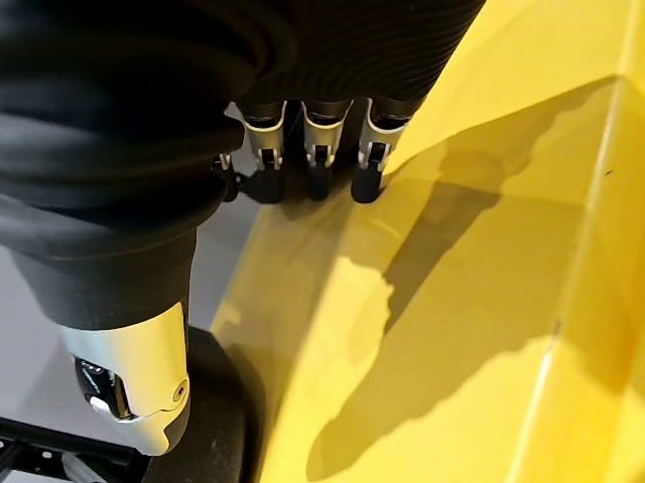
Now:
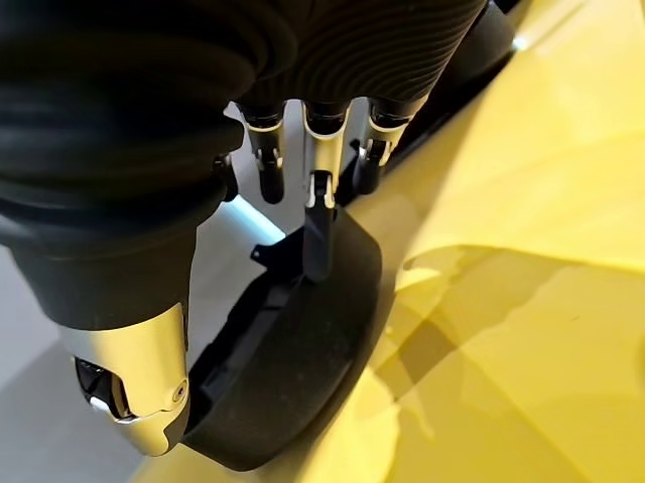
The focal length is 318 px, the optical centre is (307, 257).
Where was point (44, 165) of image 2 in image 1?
on the gripper
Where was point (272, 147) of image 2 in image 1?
on the gripper
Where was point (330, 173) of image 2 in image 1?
moved
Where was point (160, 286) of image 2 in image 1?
on the gripper
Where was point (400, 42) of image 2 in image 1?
on the gripper
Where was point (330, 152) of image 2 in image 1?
moved
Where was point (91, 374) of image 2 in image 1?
on the gripper
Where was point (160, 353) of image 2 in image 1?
on the gripper
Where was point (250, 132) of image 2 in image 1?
on the gripper
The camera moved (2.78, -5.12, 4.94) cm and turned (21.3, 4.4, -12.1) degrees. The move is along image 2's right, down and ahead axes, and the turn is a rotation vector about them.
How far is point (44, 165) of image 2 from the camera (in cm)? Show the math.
Same point in image 1: it moves with the camera, so can't triangulate
Depth by eye: about 4.4 cm
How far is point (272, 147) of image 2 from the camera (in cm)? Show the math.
Same point in image 1: it moves with the camera, so can't triangulate
Depth by eye: about 13.6 cm
